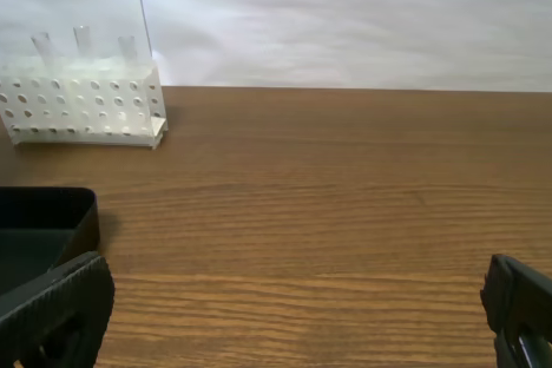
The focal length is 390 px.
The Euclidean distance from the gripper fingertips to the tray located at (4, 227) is 0.353 m.
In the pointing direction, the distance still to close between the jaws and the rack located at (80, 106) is 0.315 m.
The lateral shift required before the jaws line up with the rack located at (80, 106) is 0.271 m left.
